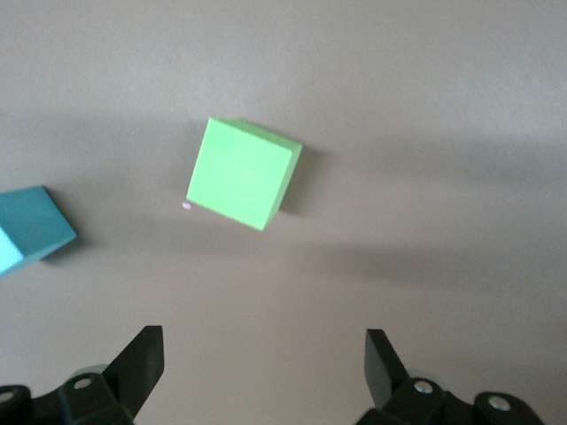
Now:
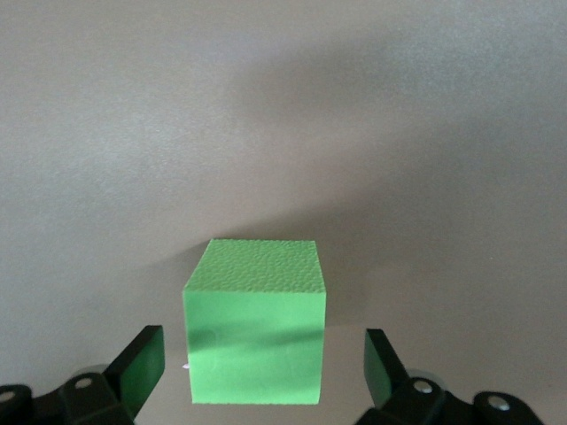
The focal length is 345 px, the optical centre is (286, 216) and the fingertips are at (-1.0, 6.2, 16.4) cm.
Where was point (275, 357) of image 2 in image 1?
[246, 181]
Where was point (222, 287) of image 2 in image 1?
[232, 125]
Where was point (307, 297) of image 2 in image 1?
[279, 149]
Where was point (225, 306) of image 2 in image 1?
[229, 138]
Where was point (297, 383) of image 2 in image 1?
[253, 205]
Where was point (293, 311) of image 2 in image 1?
[267, 156]
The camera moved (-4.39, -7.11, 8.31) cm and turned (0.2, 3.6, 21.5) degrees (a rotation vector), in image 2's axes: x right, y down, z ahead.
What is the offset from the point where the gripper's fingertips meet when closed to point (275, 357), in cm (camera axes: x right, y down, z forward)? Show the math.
In image 1: (246, 181)
Lens distortion: small
With the camera's turn undone = (246, 181) rotated by (-0.2, -3.6, -21.5) degrees = (214, 203)
Disparity in y = 203 - 357 = -154 px
Pixels from centre = 203 - 216 = -13 px
Depth = (focal length * move down - pixels from centre * move ahead) / disparity = (345 * (-7.11) - (-13) * 8.31) / (-154) = (-2452.95 - (-108.03)) / (-154) = -2344.92 / (-154) = 15.2 cm
Right of the camera = (x - centre x) * depth / focal length = (275 - 286) * 15.2 / 345 = -0.5 cm
Down from the camera = (y - centre y) * depth / focal length = (357 - 216) * 15.2 / 345 = 6.2 cm
Offset = (right, down, depth) - fingertips = (-0.5, 6.2, 15.2) - (-1.0, 6.2, 16.4) = (0.5, 0.0, -1.2) cm
Would the fingertips close on that exact spot? yes
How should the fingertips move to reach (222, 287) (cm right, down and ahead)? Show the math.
In image 1: (232, 125)
Lens distortion: small
With the camera's turn undone = (232, 125) rotated by (-0.2, -3.6, -21.5) degrees = (180, 155)
Disparity in y = 155 - 287 = -132 px
Pixels from centre = 155 - 216 = -61 px
Depth = (focal length * move down - pixels from centre * move ahead) / disparity = (345 * (-7.11) - (-61) * 8.31) / (-132) = (-2452.95 - (-506.91)) / (-132) = -1946.04 / (-132) = 14.7 cm
Right of the camera = (x - centre x) * depth / focal length = (222 - 286) * 14.7 / 345 = -2.7 cm
Down from the camera = (y - centre y) * depth / focal length = (287 - 216) * 14.7 / 345 = 3.0 cm
Offset = (right, down, depth) - fingertips = (-2.7, 3.0, 14.7) - (-1.0, 6.2, 16.4) = (-1.7, -3.2, -1.7) cm
Would the fingertips close on that exact spot? no
